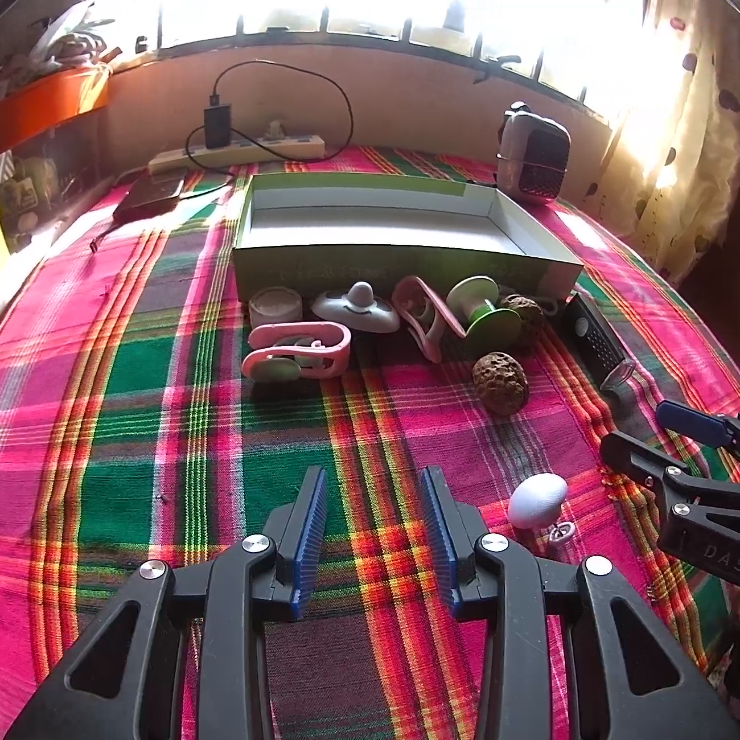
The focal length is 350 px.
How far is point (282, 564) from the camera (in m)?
0.072
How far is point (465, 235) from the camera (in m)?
0.288
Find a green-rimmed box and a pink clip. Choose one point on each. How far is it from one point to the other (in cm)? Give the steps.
Green-rimmed box: at (314, 232), depth ~ 25.4 cm
Pink clip: at (415, 301), depth ~ 18.4 cm
Gap in the image plane ~ 10.2 cm
Depth gap = 25.4 - 18.4 = 7.0 cm
Total distance = sqrt(gap in the image plane**2 + depth gap**2) = sqrt(10.2**2 + 7.0**2) = 12.4 cm
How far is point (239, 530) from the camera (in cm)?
11.4
